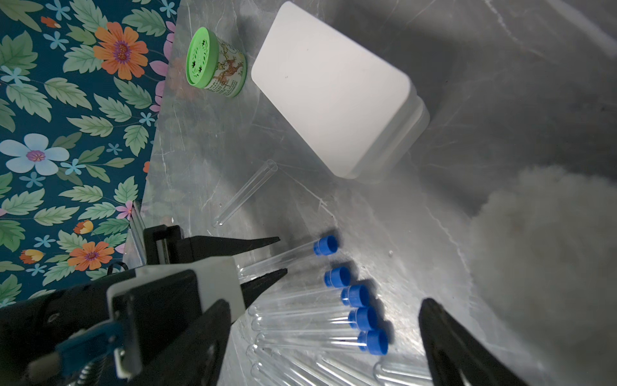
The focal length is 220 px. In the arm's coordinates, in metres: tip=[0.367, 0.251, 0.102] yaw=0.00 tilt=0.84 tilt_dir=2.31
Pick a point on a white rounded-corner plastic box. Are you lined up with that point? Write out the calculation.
White rounded-corner plastic box: at (331, 87)
Spot straight below the gripper: (390, 271)
Error right in the picture ~ -0.015 m
Error up in the picture ~ 0.117 m
Picture right, in the arm's axes = (cos(yaw), sin(yaw)) = (cos(0.00), sin(0.00)) = (1.000, 0.000)
Picture up, in the arm's axes = (-sin(yaw), cos(yaw)) = (0.000, 1.000)
Move = error right * picture right + error up * picture up = -0.015 * (1.000, 0.000) + 0.117 * (0.000, 1.000) = (-0.015, 0.117) m
Goal = tip + move = (0.367, 0.251) + (-0.015, 0.117) = (0.352, 0.368) m
Distance to move = sqrt((-0.015)**2 + 0.117**2) = 0.118 m
Lined up (within 0.02 m)? 0.118 >= 0.02, so no
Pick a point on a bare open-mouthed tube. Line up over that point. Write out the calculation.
Bare open-mouthed tube: at (247, 193)
Spot straight below the gripper: (390, 271)
Error right in the picture ~ -0.184 m
Error up in the picture ~ 0.066 m
Picture right, in the arm's axes = (cos(yaw), sin(yaw)) = (cos(0.00), sin(0.00)) = (1.000, 0.000)
Picture up, in the arm's axes = (-sin(yaw), cos(yaw)) = (0.000, 1.000)
Move = error right * picture right + error up * picture up = -0.184 * (1.000, 0.000) + 0.066 * (0.000, 1.000) = (-0.184, 0.066) m
Goal = tip + move = (0.367, 0.251) + (-0.184, 0.066) = (0.183, 0.317) m
Distance to move = sqrt((-0.184)**2 + 0.066**2) = 0.195 m
Lined up before the move (within 0.02 m)? 0.195 >= 0.02, so no
